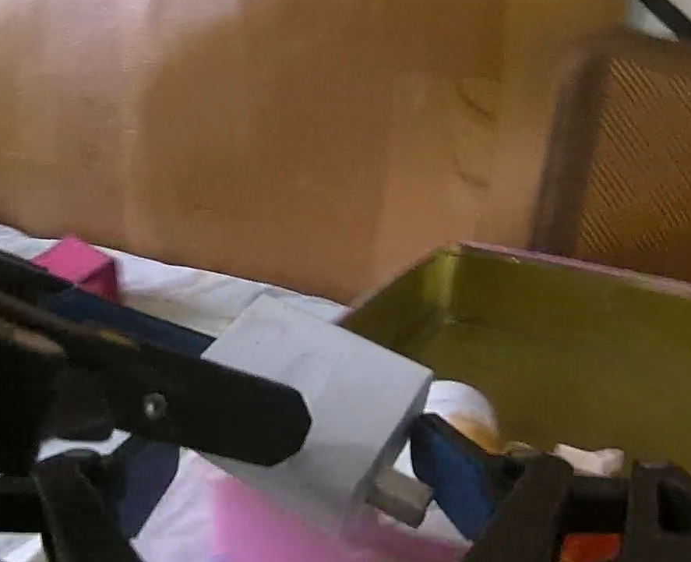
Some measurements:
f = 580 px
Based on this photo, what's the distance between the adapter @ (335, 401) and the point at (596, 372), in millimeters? 312 millimeters
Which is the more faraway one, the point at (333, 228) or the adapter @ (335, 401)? The point at (333, 228)
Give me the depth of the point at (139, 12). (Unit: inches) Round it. 19 inches
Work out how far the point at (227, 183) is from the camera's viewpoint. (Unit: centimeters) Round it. 52 centimeters
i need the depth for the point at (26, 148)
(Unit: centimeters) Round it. 59 centimeters
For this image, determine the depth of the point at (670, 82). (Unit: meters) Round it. 0.36 meters
